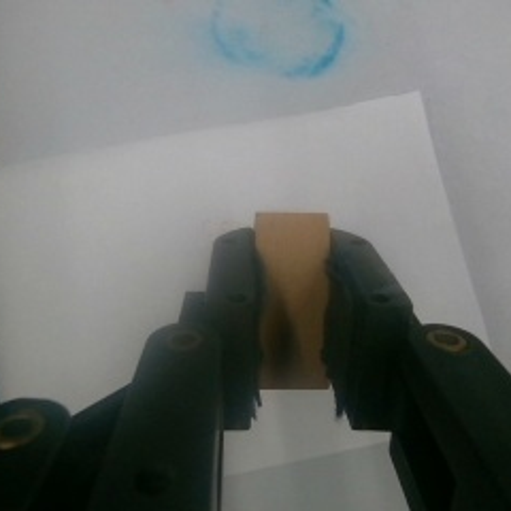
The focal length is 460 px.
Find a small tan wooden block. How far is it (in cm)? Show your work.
Position in the image: (290, 279)
Opposite edges: (292, 213), (292, 388)
Span in the image = 388 - 213 = 175 px
True span: about 3.7 cm
Distance = focal length * true span / span in the image = 460 * 3.7 / 175 = 9.7 cm
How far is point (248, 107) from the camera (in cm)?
16.1
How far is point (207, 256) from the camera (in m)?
0.15
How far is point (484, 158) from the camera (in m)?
0.16
